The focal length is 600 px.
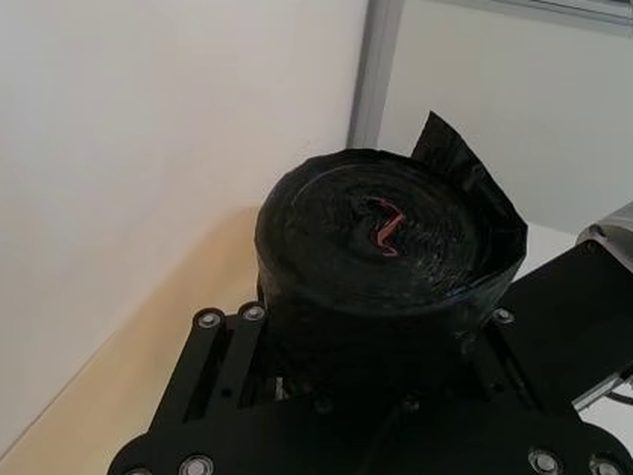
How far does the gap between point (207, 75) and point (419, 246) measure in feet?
0.953

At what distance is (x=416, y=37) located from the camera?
2.645 ft

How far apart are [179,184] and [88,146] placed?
0.376ft

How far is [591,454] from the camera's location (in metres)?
0.123

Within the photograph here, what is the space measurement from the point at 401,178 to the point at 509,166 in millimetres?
745

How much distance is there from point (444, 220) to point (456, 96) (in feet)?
2.392

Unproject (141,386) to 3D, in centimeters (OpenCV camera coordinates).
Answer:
(-11.6, 9.9, 40.6)

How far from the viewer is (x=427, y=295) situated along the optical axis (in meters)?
0.128

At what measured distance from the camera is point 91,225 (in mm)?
314

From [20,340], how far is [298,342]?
0.202 meters

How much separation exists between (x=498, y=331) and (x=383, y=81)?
0.739m

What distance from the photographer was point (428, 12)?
2.577 ft

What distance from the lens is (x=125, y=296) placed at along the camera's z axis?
0.375 m

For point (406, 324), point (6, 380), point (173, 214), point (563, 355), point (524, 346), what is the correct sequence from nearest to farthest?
point (406, 324) < point (524, 346) < point (563, 355) < point (6, 380) < point (173, 214)

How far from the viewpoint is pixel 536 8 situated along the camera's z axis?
0.731 m

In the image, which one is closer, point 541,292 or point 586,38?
point 541,292

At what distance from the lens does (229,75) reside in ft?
1.393

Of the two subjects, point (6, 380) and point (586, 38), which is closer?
point (6, 380)

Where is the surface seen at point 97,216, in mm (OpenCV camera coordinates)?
(-115, -11, 317)

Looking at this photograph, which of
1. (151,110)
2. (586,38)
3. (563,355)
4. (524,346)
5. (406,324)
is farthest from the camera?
(586,38)

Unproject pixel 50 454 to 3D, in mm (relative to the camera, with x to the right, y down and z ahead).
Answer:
(-140, 114, 322)

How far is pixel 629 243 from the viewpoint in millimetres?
206

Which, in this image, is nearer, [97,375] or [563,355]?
[563,355]
